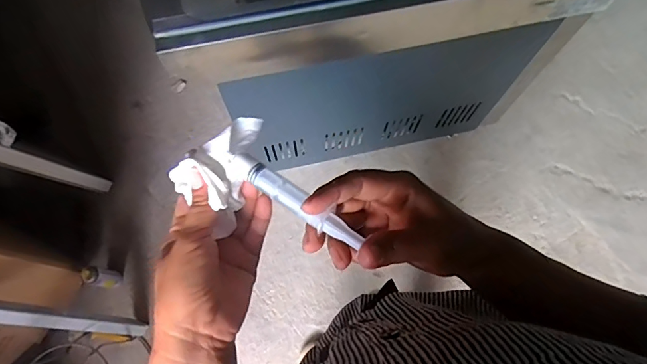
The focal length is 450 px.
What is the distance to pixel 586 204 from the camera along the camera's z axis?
138.1 centimetres

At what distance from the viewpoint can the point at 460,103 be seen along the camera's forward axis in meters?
1.191

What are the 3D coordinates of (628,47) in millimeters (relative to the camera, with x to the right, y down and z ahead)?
(1015, -448, 1486)

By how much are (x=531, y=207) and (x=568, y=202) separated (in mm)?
125

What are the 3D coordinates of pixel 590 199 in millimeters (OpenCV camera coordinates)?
(827, 55, 1384)

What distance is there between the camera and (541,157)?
141.9cm

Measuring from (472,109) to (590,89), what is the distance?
54.1cm

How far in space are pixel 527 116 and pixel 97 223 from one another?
4.573 ft

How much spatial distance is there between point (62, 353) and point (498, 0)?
52.36 inches

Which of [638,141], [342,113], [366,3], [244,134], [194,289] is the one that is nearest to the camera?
[194,289]

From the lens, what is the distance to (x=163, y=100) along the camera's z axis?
1451 mm

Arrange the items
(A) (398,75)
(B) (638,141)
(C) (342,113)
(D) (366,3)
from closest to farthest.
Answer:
(D) (366,3) → (A) (398,75) → (C) (342,113) → (B) (638,141)

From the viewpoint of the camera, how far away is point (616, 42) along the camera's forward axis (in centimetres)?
148.9

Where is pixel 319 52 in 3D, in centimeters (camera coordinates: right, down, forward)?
(-1.1, -40.3, 139.1)

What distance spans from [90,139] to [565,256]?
62.02 inches

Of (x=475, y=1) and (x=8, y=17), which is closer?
(x=475, y=1)

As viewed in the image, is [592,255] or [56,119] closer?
[592,255]

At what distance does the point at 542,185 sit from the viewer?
4.568ft

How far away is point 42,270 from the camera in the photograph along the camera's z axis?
1072 mm

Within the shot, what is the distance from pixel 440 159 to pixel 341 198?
1222mm

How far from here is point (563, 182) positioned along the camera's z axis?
139.6 cm

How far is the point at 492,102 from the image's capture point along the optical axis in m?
1.225

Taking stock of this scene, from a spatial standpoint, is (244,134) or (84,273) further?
(84,273)
